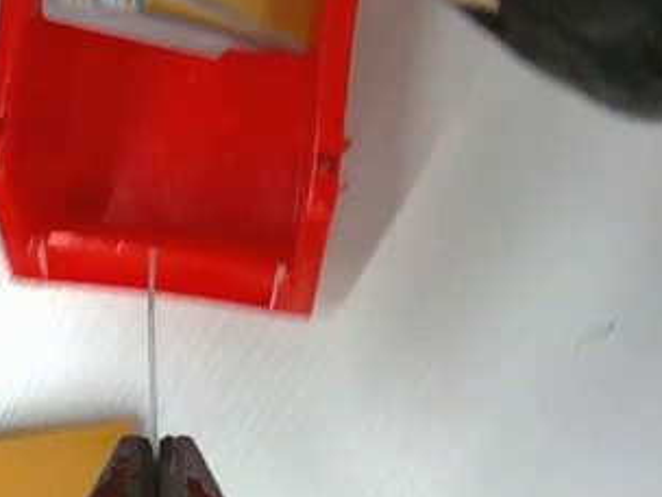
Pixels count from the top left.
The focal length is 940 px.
Question: How far from the surface at 484,162 is the surface at 325,49 (cm)? Round it. Write numbers in words.
Answer: eleven centimetres

Question: dist the surface at 379,273 to the surface at 29,456 (cm)? Round it. Write numbers in words.
Answer: sixteen centimetres

Question: For this image, determine the depth of the surface at 136,116. Give it in cm. Round it. Write numbers in words.
Answer: thirty-nine centimetres

Question: Find the depth of the surface at 292,103. Give it in cm. Round it. Write numbers in words.
Answer: thirty-nine centimetres

Question: What is the distance between the camera and the surface at 379,273 (cm)? Round it. Write numbers in words.
Answer: thirty-nine centimetres

Question: Report the point-to-point distance between the surface at 81,293 and the surface at 292,103. Give it in cm. Round it. Write numbers in words.
Answer: twelve centimetres

